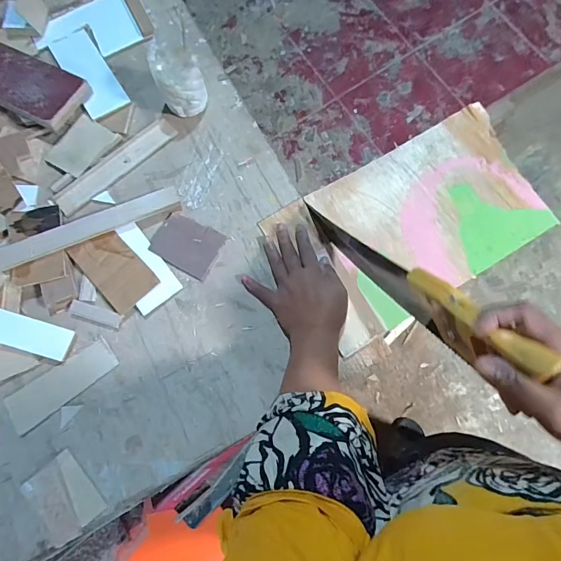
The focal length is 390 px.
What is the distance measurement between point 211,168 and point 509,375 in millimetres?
467

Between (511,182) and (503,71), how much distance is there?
2.993 ft

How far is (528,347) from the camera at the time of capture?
28.3 centimetres

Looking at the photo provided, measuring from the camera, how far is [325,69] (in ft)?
4.125

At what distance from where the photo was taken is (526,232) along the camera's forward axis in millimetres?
543

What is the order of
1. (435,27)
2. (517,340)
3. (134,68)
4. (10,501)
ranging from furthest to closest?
(435,27), (134,68), (10,501), (517,340)

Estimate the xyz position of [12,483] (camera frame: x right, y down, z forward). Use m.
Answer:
(-0.340, 0.257, 0.495)

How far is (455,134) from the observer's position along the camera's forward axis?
58.0 centimetres

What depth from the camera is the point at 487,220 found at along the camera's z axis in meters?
0.549

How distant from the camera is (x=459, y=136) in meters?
0.579

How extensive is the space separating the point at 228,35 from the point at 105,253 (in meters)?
1.088

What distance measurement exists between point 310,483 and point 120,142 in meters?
0.539

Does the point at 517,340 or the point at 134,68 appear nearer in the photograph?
the point at 517,340

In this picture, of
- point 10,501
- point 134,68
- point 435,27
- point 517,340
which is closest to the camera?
point 517,340

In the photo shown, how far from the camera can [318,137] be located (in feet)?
3.986

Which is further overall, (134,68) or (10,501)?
(134,68)

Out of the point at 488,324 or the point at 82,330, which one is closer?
the point at 488,324

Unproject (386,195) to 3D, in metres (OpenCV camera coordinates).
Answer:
(0.152, -0.123, 0.562)

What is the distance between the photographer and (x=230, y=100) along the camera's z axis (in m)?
0.601

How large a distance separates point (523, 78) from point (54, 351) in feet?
4.735

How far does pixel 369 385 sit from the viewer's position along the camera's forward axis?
3.856 feet

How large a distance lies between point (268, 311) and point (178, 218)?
0.191m

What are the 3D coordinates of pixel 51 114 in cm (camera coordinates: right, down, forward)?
(-33.7, -24.4, 57.4)
